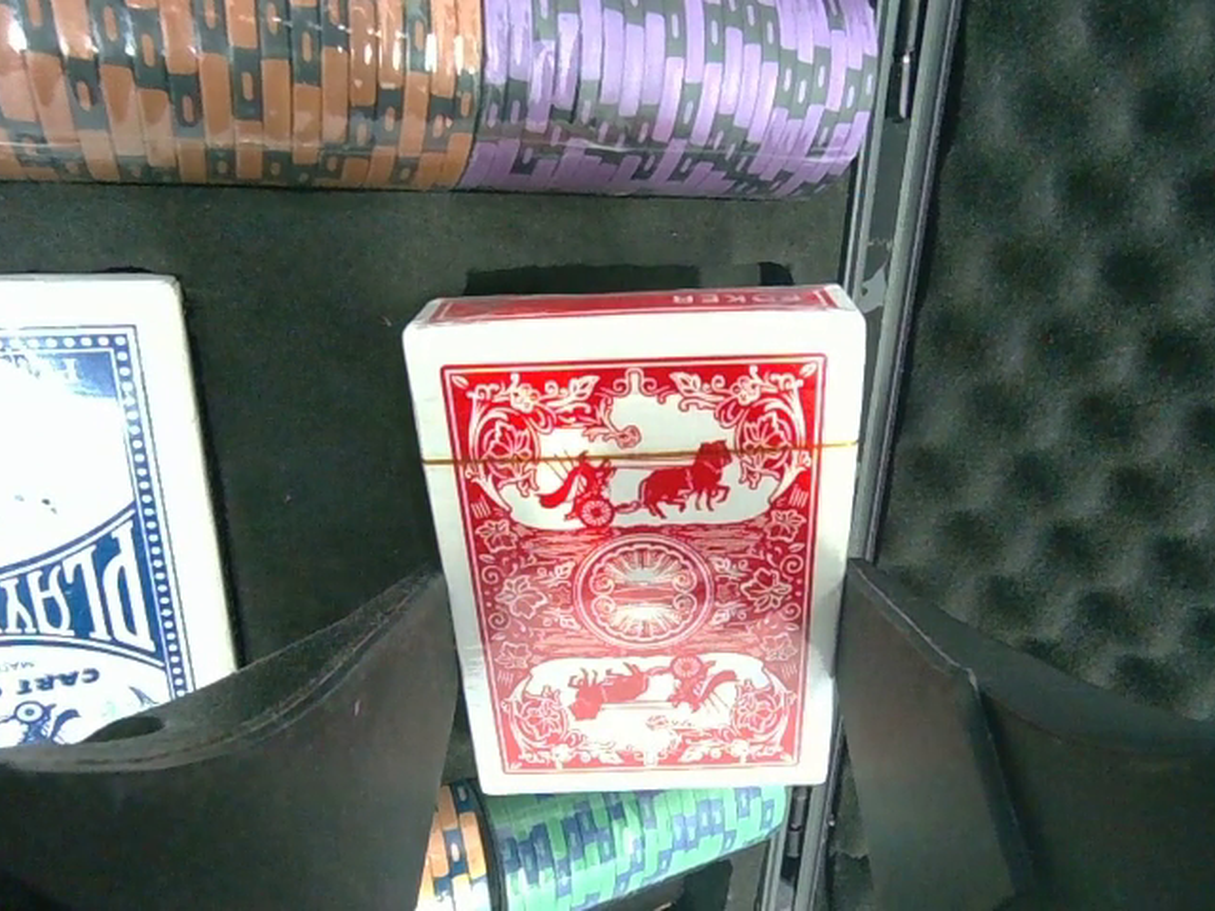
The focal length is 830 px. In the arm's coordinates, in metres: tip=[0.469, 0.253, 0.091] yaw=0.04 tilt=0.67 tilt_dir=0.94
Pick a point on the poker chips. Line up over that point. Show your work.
Poker chips: at (367, 86)
Where the gripper would land: (616, 561)
Offset right in the image ≈ -0.035 m
Offset up in the image ≈ 0.077 m
Image right, in the arm's axes = (cos(yaw), sin(yaw)) = (cos(0.04), sin(0.04)) = (0.999, 0.040)
Image up, in the arm's axes = (-sin(yaw), cos(yaw)) = (-0.040, 0.999)
Move = offset right × image right + offset up × image up = -0.035 × (0.999, 0.040) + 0.077 × (-0.040, 0.999) = (-0.038, 0.076) m
New position = tip + move = (0.469, 0.253) + (-0.038, 0.076) = (0.431, 0.329) m
Distance to move = √((-0.038)² + 0.076²) = 0.085 m
Lined up already (within 0.02 m)? 0.085 ≥ 0.02, so no
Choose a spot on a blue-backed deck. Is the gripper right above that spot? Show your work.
Blue-backed deck: at (16, 494)
Where the gripper would land: (616, 561)
Offset right in the image ≈ -0.085 m
Offset up in the image ≈ 0.025 m
Image right, in the arm's axes = (cos(yaw), sin(yaw)) = (cos(0.04), sin(0.04)) = (0.999, 0.040)
Image up, in the arm's axes = (-sin(yaw), cos(yaw)) = (-0.040, 0.999)
Move = offset right × image right + offset up × image up = -0.085 × (0.999, 0.040) + 0.025 × (-0.040, 0.999) = (-0.086, 0.022) m
New position = tip + move = (0.469, 0.253) + (-0.086, 0.022) = (0.383, 0.275) m
Distance to move = √((-0.086)² + 0.022²) = 0.089 m
Lined up (within 0.02 m)? 0.089 ≥ 0.02, so no
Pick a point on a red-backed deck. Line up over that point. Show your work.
Red-backed deck: at (635, 475)
Where the gripper would land: (616, 561)
Offset right in the image ≈ -0.005 m (as if seen from straight overhead; perspective puts the point's pixel right of the landing spot)
Offset up in the image ≈ 0.024 m
Image right, in the arm's axes = (cos(yaw), sin(yaw)) = (cos(0.04), sin(0.04)) = (0.999, 0.040)
Image up, in the arm's axes = (-sin(yaw), cos(yaw)) = (-0.040, 0.999)
Move = offset right × image right + offset up × image up = -0.005 × (0.999, 0.040) + 0.024 × (-0.040, 0.999) = (-0.006, 0.024) m
New position = tip + move = (0.469, 0.253) + (-0.006, 0.024) = (0.463, 0.277) m
Distance to move = √((-0.006)² + 0.024²) = 0.025 m
Lined up already (within 0.02 m)? 0.025 ≥ 0.02, so no
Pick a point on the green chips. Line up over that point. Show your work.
Green chips: at (614, 836)
Where the gripper would land: (616, 561)
Offset right in the image ≈ -0.002 m
Offset up in the image ≈ -0.065 m
Image right, in the arm's axes = (cos(yaw), sin(yaw)) = (cos(0.04), sin(0.04)) = (0.999, 0.040)
Image up, in the arm's axes = (-sin(yaw), cos(yaw)) = (-0.040, 0.999)
Move = offset right × image right + offset up × image up = -0.002 × (0.999, 0.040) + (-0.065) × (-0.040, 0.999) = (0.001, -0.065) m
New position = tip + move = (0.469, 0.253) + (0.001, -0.065) = (0.470, 0.188) m
Distance to move = √(0.001² + (-0.065)²) = 0.065 m
Lined up already (within 0.02 m)? 0.065 ≥ 0.02, so no
